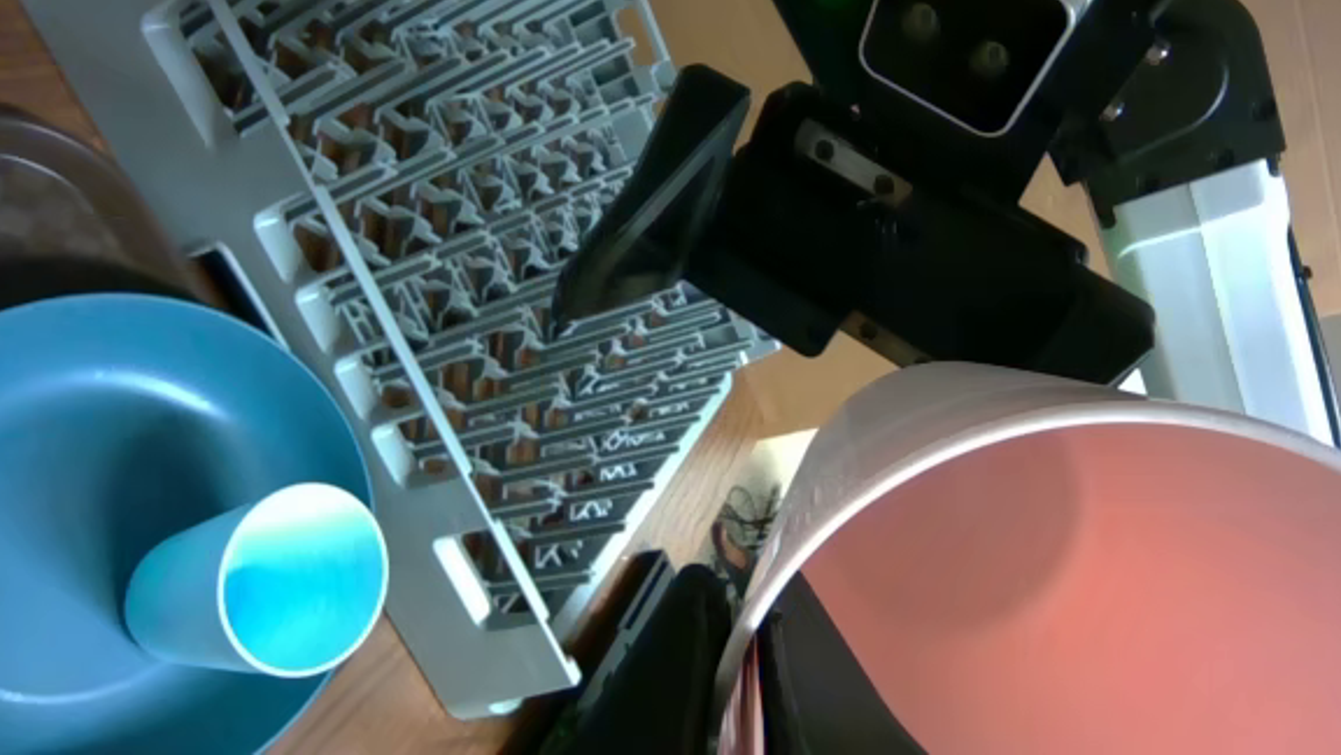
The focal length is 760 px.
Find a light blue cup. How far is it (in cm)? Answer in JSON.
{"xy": [257, 588], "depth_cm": 35.0}
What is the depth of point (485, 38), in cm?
62.8
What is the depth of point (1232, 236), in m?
0.255
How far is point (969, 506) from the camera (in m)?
0.130
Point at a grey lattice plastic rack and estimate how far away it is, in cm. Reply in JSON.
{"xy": [357, 138], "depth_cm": 47.9}
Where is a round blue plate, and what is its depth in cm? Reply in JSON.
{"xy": [154, 415], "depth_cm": 34.4}
